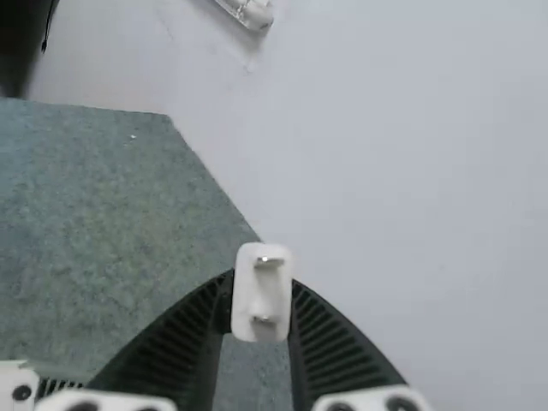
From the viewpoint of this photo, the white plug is 0.121 m away.
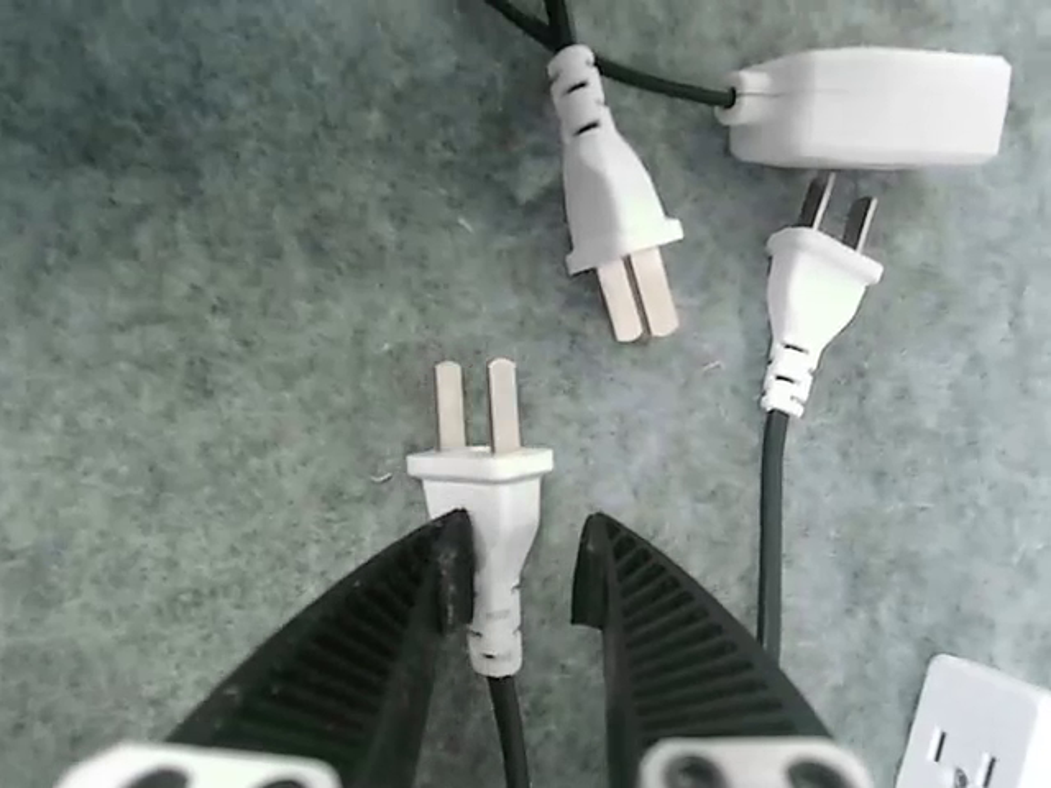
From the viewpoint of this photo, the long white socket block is 0.138 m away.
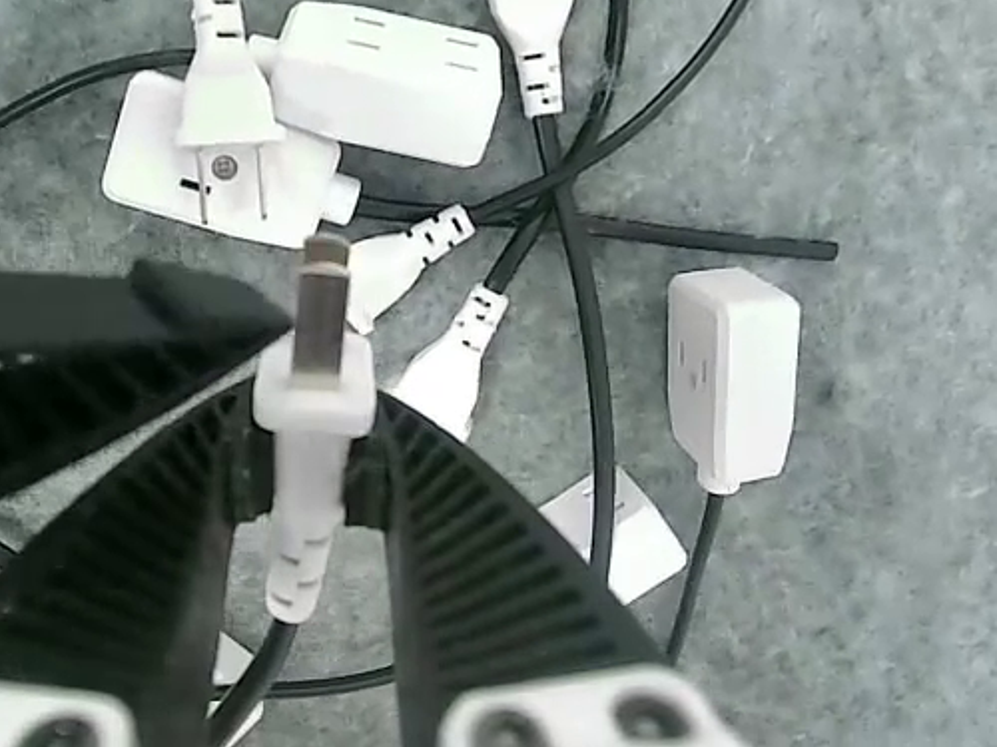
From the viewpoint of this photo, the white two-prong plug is 0.124 m away.
